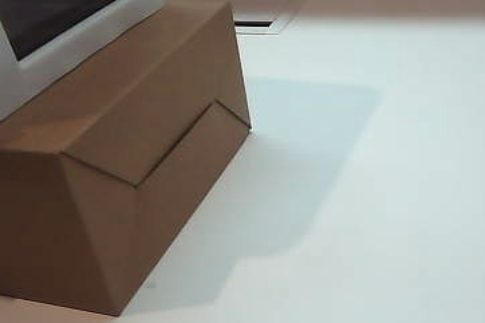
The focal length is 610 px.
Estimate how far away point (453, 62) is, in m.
0.47
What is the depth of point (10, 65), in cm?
26.6
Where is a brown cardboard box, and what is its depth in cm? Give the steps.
Position in the image: (55, 205)
Edge pixels: (30, 103), (122, 308)
Apparent size = sqrt((122 - 30)**2 + (308 - 103)**2) = 225 px
True size ~ 10.2 cm
Depth = focal length * true size / apparent size = 610 * 10.2 / 225 = 27.7 cm
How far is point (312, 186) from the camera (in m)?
0.35
